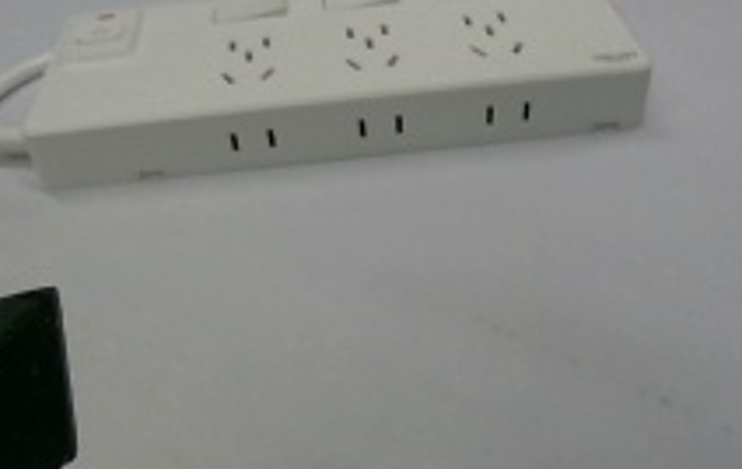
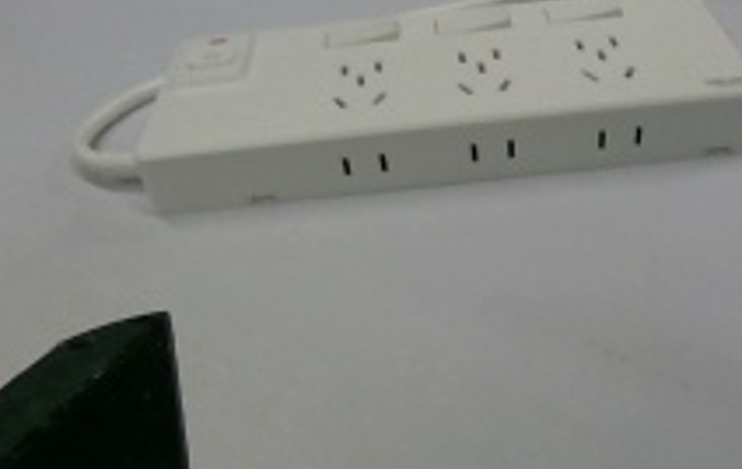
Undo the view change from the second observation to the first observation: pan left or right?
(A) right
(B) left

B

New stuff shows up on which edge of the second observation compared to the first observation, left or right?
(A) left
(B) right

A

